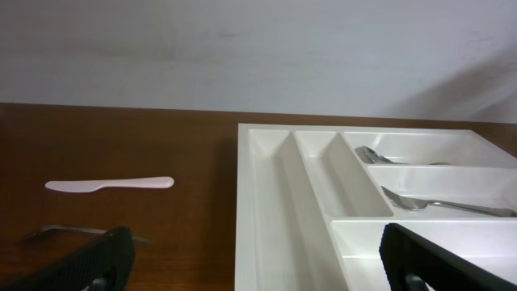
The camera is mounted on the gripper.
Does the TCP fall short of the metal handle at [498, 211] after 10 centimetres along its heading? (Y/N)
Y
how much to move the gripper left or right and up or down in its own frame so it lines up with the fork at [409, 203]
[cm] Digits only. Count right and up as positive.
[21.8, -16.8]
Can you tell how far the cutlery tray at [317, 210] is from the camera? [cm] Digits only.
29.7
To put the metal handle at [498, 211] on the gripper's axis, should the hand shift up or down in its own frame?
down
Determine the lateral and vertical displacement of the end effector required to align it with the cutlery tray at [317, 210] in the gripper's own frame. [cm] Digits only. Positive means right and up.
[6.6, -12.4]
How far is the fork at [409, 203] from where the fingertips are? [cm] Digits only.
36.0
